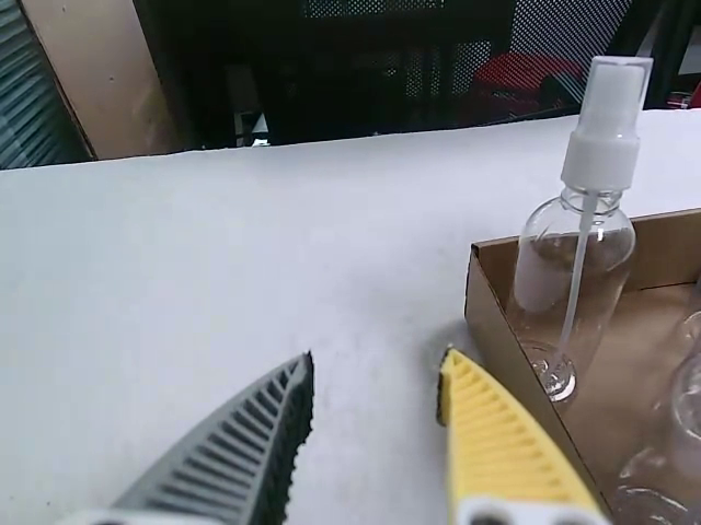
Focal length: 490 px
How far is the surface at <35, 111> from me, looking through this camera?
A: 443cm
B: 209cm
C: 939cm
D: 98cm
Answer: D
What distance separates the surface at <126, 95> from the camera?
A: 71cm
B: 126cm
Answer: B
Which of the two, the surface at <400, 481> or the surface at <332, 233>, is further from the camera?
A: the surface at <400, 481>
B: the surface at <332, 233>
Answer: B
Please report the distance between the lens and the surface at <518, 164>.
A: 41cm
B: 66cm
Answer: A
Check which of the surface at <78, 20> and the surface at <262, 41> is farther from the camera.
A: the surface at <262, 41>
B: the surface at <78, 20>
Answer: B
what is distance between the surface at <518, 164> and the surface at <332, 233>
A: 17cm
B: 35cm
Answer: A
